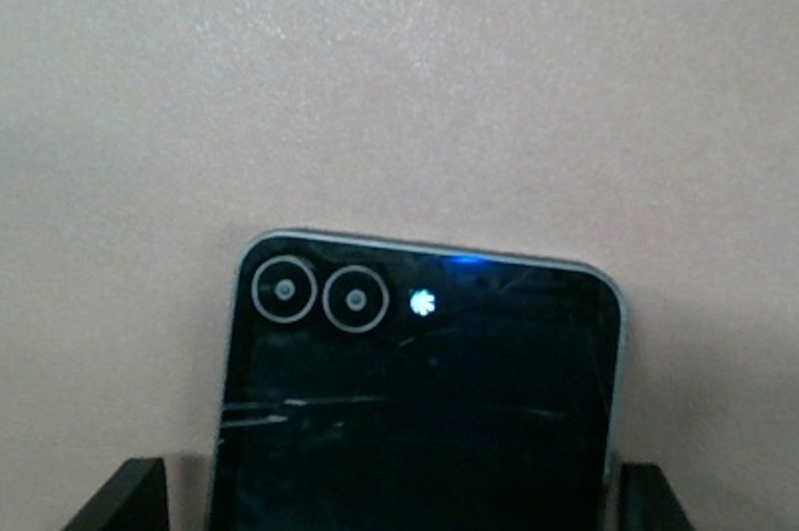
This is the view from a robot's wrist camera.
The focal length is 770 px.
wrist-cam TCP alignment to the black phone near 409,460 (millimeters; count right and up as positive)	(3, 17)
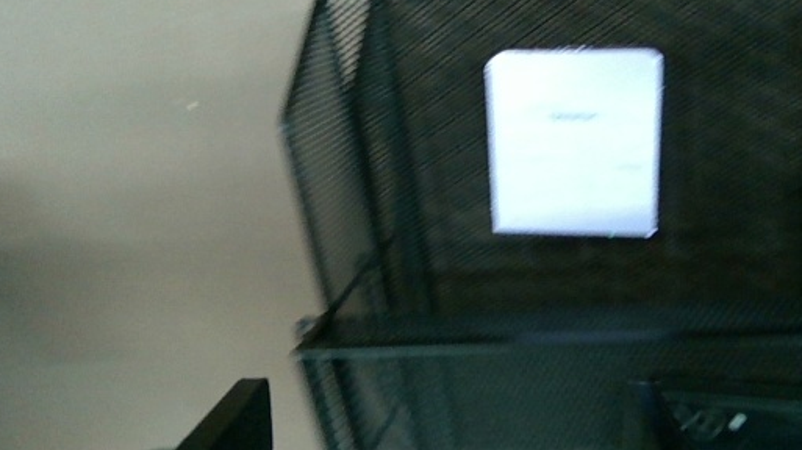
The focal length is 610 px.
wrist-cam TCP alignment to the pale phone near 574,141 (millimeters; use signs: + is right and up)	(47, 63)
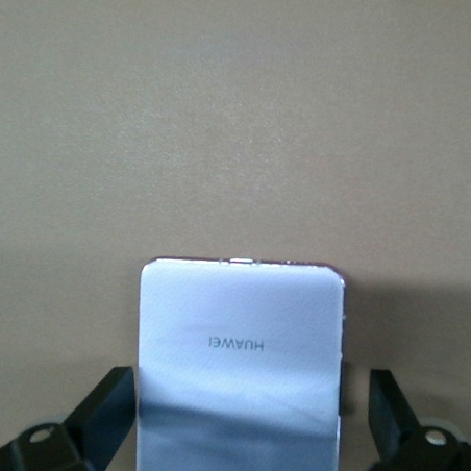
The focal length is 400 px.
wrist-cam TCP alignment to the phone near 242,347 (millimeters; positive means right and up)	(-3, 21)
